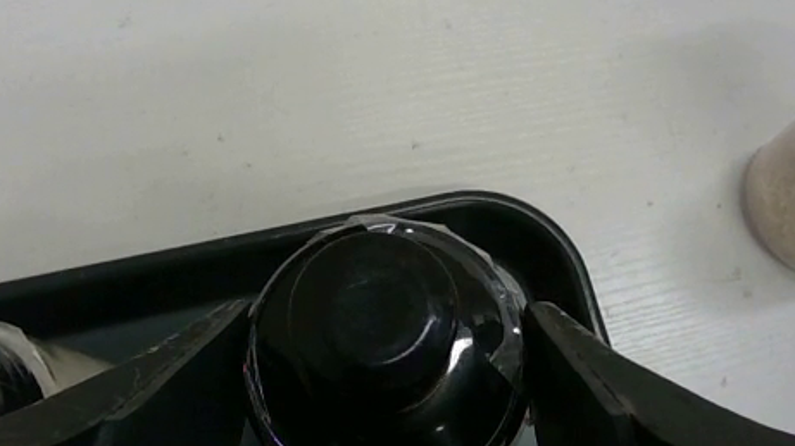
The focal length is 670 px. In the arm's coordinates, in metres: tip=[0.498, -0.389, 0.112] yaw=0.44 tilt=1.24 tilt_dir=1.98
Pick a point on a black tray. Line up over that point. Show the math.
Black tray: at (552, 243)
Going straight down, the gripper lands at: (388, 318)
Offset right in the picture ≈ 0.057 m
Offset up in the picture ≈ 0.044 m
Picture right, in the arm's axes = (cos(yaw), sin(yaw)) = (cos(0.44), sin(0.44)) = (0.905, 0.426)
Picture up, in the arm's axes = (-sin(yaw), cos(yaw)) = (-0.426, 0.905)
Move = offset right · picture right + offset up · picture up = 0.057 · (0.905, 0.426) + 0.044 · (-0.426, 0.905) = (0.033, 0.064) m
Target = tip + move = (0.498, -0.389) + (0.033, 0.064) = (0.531, -0.325) m
Distance to move = √(0.033² + 0.064²) = 0.072 m
Already lined up (within 0.02 m)? 0.072 ≥ 0.02, so no
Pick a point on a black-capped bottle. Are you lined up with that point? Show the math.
Black-capped bottle: at (385, 346)
Going straight down, the gripper lands at: (388, 318)
Offset right in the picture ≈ -0.001 m
Offset up in the picture ≈ -0.013 m
Picture right, in the arm's axes = (cos(yaw), sin(yaw)) = (cos(0.44), sin(0.44)) = (0.905, 0.426)
Picture up, in the arm's axes = (-sin(yaw), cos(yaw)) = (-0.426, 0.905)
Move = offset right · picture right + offset up · picture up = -0.001 · (0.905, 0.426) + (-0.013) · (-0.426, 0.905) = (0.005, -0.012) m
Target = tip + move = (0.498, -0.389) + (0.005, -0.012) = (0.503, -0.401) m
Distance to move = √(0.005² + (-0.012)²) = 0.013 m
Lined up (within 0.02 m)? 0.013 < 0.02, so yes
